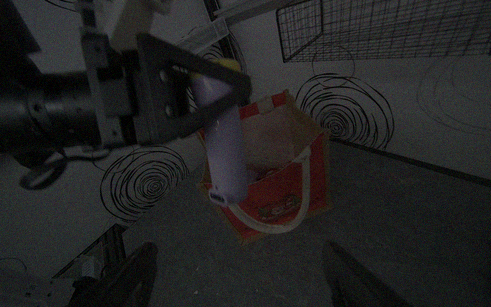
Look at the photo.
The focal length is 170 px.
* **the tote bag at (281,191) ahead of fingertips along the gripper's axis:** 18.8 centimetres
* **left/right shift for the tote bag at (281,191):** right by 7.3 centimetres
